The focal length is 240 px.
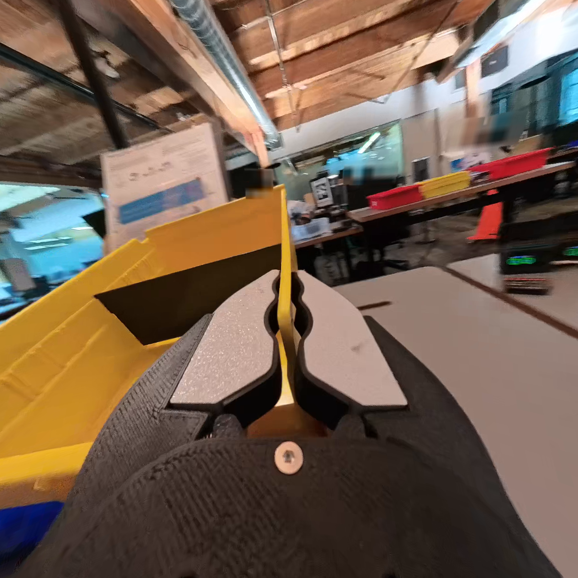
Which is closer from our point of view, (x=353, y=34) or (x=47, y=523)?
(x=47, y=523)

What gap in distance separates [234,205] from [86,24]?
4013 mm

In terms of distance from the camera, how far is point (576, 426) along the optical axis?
0.20 metres

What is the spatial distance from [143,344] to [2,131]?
6620 mm

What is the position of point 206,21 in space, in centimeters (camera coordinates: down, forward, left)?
(-236.4, 214.3, 73.0)

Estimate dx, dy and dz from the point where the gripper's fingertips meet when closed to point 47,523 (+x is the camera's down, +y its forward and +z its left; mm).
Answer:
(228, 83, 227)

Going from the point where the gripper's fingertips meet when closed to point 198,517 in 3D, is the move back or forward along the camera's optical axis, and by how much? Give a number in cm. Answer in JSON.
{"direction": "back", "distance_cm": 10.2}

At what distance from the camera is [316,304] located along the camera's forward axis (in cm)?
10.0

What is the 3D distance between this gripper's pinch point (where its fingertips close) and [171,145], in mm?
639

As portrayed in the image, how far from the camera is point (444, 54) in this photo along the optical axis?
4951mm

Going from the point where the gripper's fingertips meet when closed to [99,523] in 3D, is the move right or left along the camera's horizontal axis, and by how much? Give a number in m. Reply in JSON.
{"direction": "left", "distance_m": 0.033}

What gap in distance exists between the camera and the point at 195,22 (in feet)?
6.92

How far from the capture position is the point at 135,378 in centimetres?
24.0

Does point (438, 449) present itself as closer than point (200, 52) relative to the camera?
Yes

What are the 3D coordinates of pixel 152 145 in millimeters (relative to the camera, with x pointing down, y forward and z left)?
(-360, 608, 343)

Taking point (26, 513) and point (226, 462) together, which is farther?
point (26, 513)

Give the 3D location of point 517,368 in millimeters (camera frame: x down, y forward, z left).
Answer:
(89, 271, -256)

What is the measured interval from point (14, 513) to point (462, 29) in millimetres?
7698

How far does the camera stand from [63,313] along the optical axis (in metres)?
0.21

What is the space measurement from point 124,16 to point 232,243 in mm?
3111

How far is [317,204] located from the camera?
2.61 meters

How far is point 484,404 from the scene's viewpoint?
0.24m

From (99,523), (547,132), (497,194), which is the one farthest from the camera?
(547,132)

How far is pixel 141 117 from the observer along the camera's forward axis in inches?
160.85

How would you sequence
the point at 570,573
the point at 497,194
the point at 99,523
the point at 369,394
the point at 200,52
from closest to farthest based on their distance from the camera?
1. the point at 99,523
2. the point at 369,394
3. the point at 570,573
4. the point at 497,194
5. the point at 200,52

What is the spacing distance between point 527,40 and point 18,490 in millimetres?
8115

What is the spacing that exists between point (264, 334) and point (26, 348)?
0.21 m
